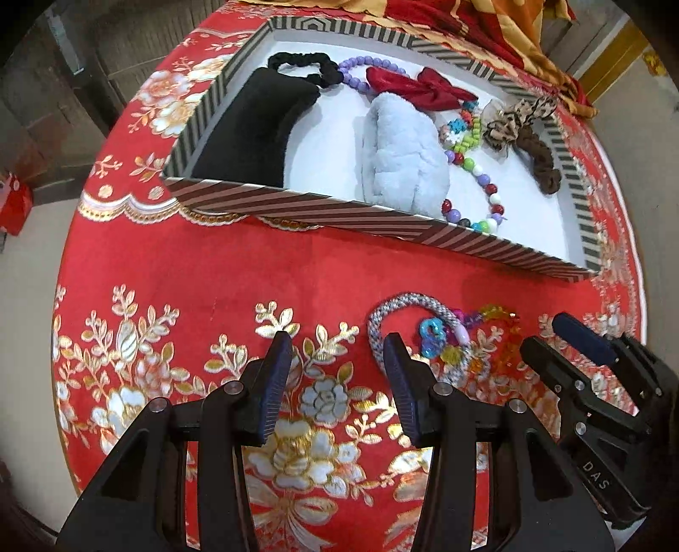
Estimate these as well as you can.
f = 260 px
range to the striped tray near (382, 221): 13.1 cm
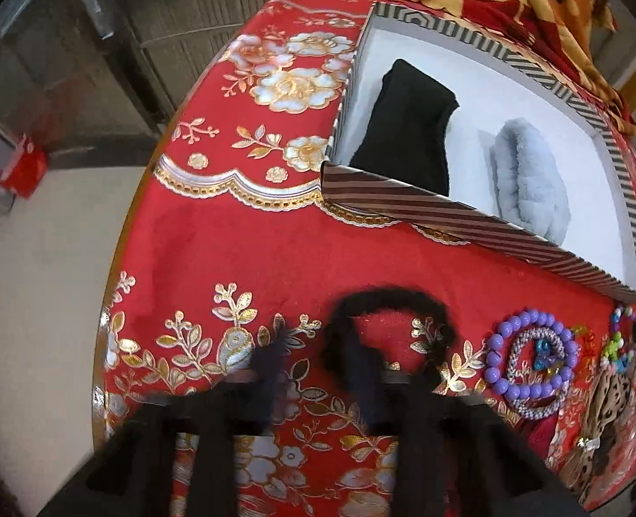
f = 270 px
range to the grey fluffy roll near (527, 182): 11.9 cm
